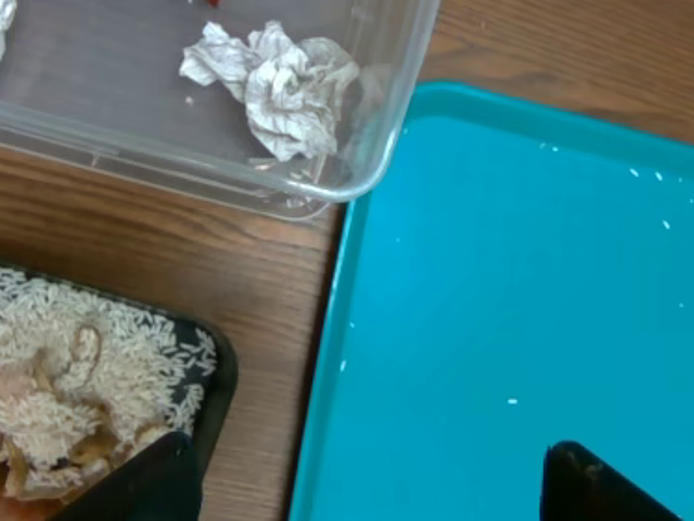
Compared with the jaws, the teal tray seen at <614, 289> is off to the right.
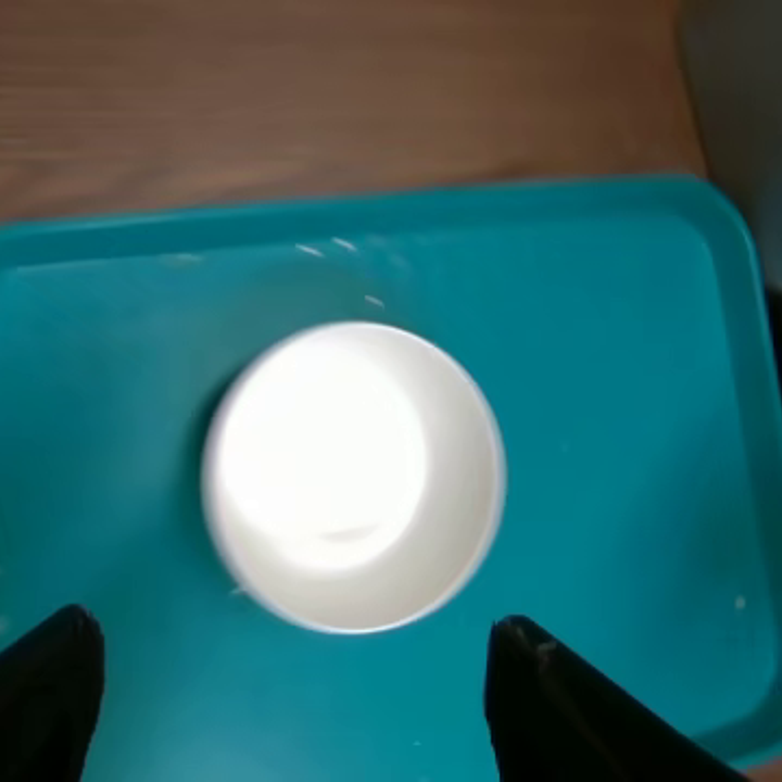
Compared with the jaws, the white bowl seen at <355, 474> is off to the right.
